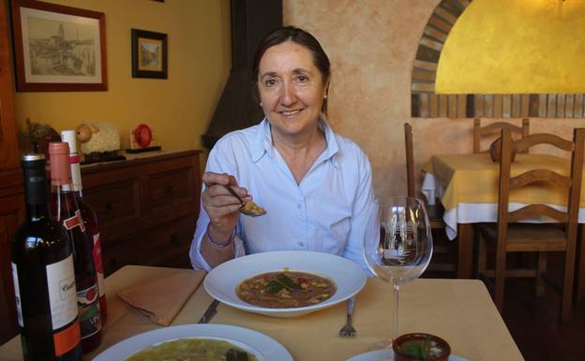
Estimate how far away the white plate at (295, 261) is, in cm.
112.4
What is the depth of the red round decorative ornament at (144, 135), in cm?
317.0
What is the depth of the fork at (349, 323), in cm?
90.8
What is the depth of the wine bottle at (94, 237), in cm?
87.6
